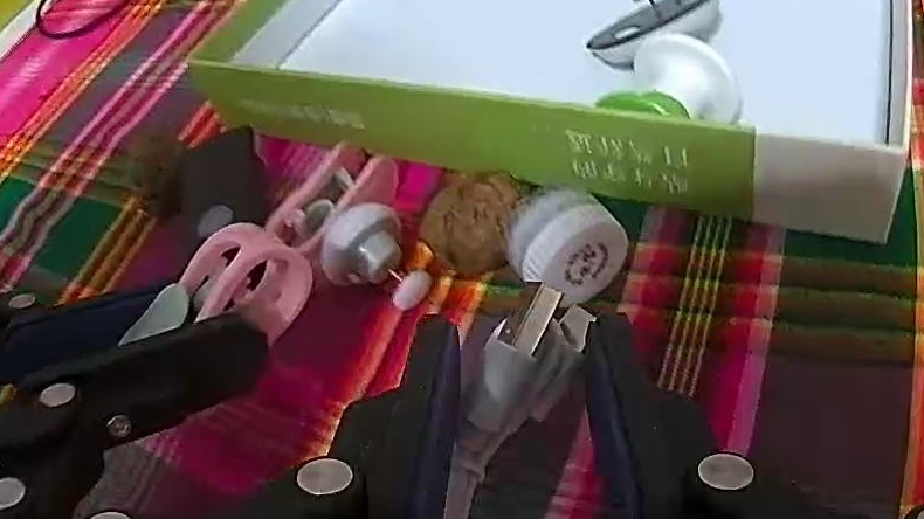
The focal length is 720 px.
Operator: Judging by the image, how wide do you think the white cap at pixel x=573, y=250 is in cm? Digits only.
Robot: 2.8
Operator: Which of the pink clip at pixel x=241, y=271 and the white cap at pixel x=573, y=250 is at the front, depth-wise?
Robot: pink clip
